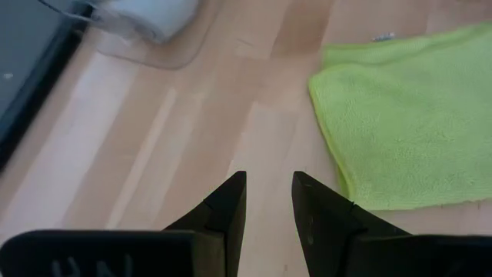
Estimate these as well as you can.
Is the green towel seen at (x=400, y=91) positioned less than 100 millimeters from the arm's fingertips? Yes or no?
No
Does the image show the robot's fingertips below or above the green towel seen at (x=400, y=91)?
Below
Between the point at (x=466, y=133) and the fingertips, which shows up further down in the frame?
The fingertips
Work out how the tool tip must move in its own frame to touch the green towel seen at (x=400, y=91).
130 millimeters to the right / 21 millimeters up / 133 millimeters forward
